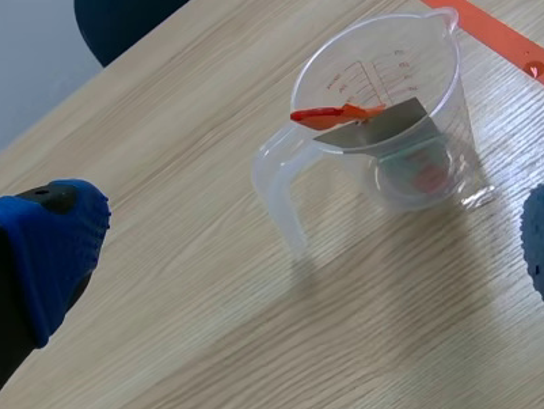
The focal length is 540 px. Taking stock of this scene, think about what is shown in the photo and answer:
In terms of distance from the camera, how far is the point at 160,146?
1.587 ft

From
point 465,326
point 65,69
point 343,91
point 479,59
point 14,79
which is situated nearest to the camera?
point 465,326

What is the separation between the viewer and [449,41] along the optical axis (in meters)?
0.264

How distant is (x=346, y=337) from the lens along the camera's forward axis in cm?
30.4

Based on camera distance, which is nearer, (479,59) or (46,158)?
(479,59)

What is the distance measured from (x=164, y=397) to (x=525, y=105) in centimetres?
29.0

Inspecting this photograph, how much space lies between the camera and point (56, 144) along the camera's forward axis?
573 millimetres

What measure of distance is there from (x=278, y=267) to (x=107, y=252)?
0.550 ft

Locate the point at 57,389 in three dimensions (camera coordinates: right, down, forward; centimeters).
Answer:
(-15.6, 13.4, 39.3)

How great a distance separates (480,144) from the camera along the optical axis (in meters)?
0.324

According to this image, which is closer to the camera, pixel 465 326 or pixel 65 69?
pixel 465 326

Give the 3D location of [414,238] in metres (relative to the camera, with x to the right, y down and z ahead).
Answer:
(0.084, 0.020, 0.314)

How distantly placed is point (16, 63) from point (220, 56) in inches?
19.00

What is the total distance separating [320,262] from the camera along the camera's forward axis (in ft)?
1.110

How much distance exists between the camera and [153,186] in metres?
0.458

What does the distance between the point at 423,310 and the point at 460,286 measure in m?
0.024

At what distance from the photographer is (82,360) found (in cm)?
39.5

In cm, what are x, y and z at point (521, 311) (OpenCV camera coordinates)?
(12.4, 5.3, 26.6)

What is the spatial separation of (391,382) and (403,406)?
0.014 m

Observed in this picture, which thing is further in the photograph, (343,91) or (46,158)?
(46,158)

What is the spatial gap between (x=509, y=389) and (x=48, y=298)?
8.97 inches

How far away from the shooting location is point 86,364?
1.283ft

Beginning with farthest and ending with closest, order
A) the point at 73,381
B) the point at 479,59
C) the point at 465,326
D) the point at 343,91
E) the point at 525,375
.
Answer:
the point at 73,381, the point at 479,59, the point at 343,91, the point at 465,326, the point at 525,375
